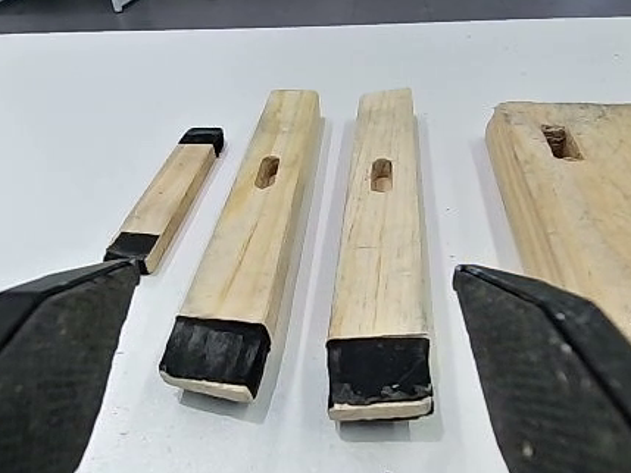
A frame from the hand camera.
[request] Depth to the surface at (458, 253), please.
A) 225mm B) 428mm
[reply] A
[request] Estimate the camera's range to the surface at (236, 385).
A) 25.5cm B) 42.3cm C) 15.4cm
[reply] C
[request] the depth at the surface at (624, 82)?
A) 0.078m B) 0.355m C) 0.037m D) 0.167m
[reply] B
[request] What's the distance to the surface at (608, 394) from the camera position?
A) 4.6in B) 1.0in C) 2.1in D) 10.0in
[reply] C
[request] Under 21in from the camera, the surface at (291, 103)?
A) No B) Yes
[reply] B
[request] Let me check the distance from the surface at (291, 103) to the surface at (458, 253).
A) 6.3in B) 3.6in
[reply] A
